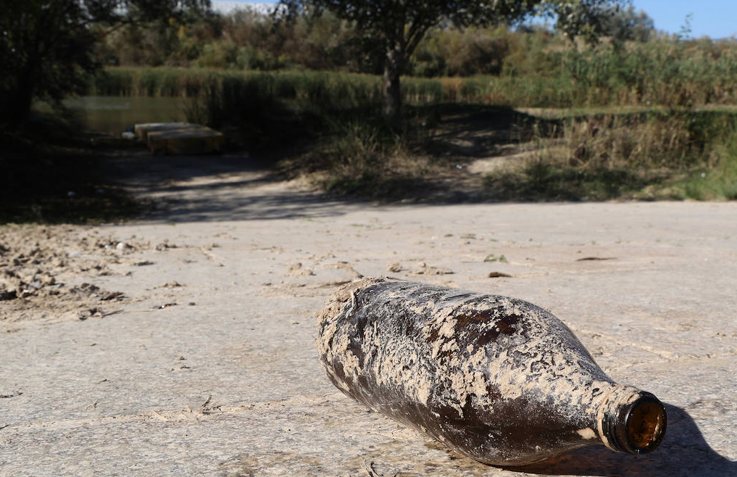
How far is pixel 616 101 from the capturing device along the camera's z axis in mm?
16251

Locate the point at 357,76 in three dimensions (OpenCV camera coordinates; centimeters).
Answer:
(-35, -527, 2542)

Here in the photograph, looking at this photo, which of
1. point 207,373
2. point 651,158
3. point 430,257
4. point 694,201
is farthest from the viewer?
point 651,158

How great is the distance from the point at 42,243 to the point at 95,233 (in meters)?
0.79

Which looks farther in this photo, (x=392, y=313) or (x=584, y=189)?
(x=584, y=189)

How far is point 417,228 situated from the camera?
23.4ft

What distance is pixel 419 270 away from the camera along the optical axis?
462 centimetres

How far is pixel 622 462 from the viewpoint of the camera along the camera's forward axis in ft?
6.31

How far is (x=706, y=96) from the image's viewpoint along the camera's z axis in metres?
16.9

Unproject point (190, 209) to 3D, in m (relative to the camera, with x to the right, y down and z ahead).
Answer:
(-2.13, -0.34, 9.38)

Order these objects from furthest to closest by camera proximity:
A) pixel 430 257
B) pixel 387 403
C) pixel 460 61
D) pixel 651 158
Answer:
pixel 460 61 → pixel 651 158 → pixel 430 257 → pixel 387 403

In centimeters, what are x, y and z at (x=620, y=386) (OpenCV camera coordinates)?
(51, 30, 156)

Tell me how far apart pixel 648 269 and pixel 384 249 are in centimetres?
194

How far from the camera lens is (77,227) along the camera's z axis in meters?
7.52

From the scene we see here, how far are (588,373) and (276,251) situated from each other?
428 centimetres

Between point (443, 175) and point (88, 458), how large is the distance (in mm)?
9447

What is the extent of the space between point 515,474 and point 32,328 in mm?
2506

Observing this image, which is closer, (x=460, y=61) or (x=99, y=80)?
(x=99, y=80)

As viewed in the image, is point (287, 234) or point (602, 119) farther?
point (602, 119)

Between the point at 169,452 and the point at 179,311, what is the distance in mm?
1798

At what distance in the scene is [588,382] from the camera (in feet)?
5.30

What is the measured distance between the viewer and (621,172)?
416 inches

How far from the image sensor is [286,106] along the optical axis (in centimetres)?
1822
